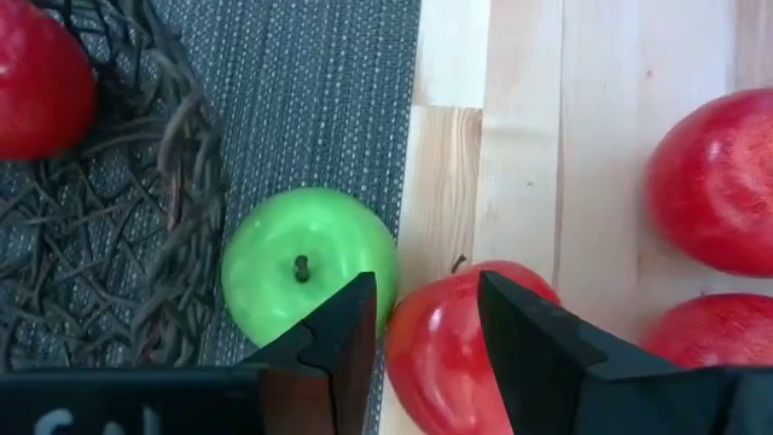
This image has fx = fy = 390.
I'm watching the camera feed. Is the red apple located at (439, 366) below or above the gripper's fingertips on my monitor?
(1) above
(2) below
(2)
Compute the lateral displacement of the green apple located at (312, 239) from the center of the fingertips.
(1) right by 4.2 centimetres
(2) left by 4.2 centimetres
(2)
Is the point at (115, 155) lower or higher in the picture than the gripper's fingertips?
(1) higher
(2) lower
(1)
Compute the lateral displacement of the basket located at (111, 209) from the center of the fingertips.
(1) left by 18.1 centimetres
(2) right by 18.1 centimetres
(1)
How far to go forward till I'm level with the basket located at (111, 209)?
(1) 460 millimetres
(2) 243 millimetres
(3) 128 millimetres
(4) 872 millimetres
(3)
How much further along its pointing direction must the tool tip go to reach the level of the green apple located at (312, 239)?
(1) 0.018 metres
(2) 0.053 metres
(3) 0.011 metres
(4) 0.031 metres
(2)
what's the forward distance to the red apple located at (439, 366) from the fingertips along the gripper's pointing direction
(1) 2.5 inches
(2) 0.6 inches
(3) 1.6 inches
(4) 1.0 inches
(4)
